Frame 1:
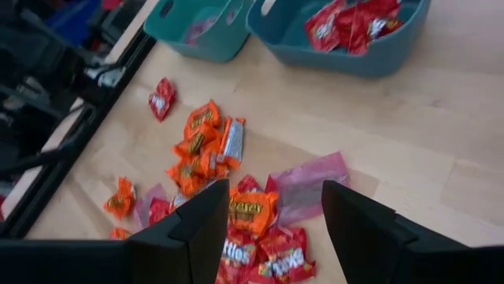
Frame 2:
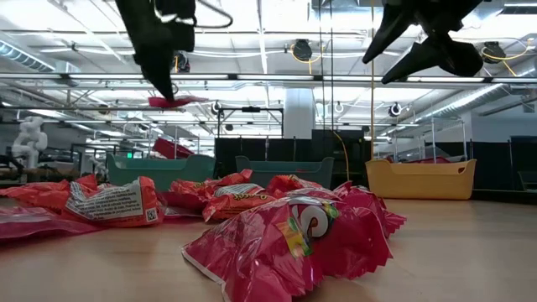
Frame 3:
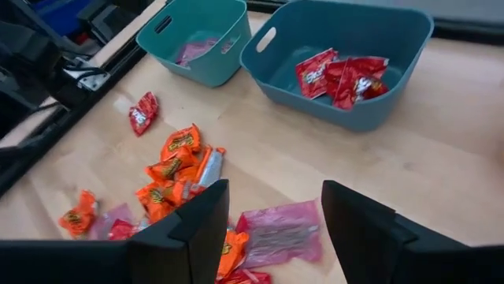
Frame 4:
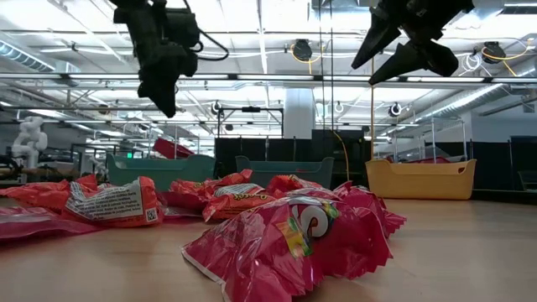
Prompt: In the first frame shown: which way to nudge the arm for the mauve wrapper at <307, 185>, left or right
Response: Right.

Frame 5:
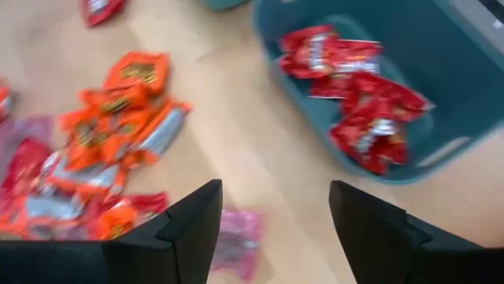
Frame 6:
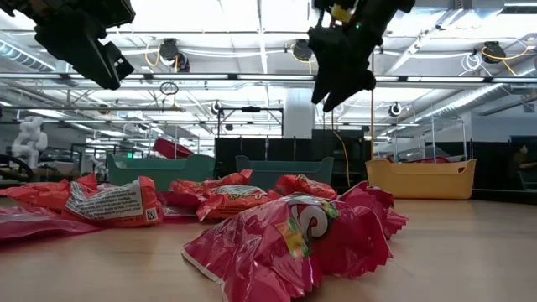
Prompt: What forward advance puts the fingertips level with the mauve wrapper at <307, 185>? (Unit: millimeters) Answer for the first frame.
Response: Roughly 155 mm.

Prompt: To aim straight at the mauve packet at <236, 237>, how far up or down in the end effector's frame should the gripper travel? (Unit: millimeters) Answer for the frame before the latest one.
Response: Down: 120 mm.

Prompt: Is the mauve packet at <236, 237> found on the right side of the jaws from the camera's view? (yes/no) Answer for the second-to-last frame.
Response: No.

